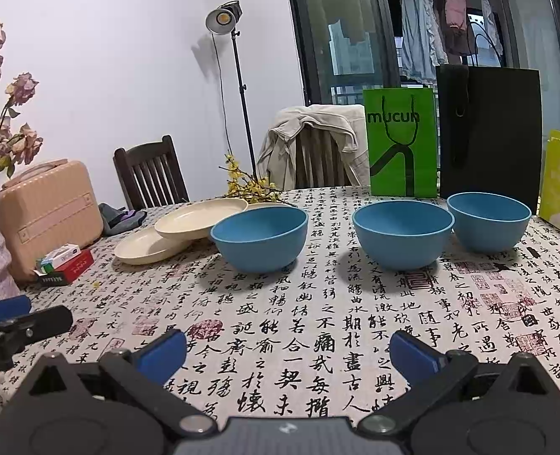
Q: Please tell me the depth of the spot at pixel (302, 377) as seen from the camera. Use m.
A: Estimated at 0.276 metres.
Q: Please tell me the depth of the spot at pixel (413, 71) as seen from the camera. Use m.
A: Estimated at 2.448 metres.
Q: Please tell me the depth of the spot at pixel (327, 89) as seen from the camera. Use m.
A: Estimated at 2.171 metres.
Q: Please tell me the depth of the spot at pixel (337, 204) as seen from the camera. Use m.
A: Estimated at 0.760 metres.
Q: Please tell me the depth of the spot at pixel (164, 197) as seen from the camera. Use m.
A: Estimated at 1.399 metres.
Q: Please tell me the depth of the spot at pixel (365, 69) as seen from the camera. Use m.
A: Estimated at 2.063 metres.
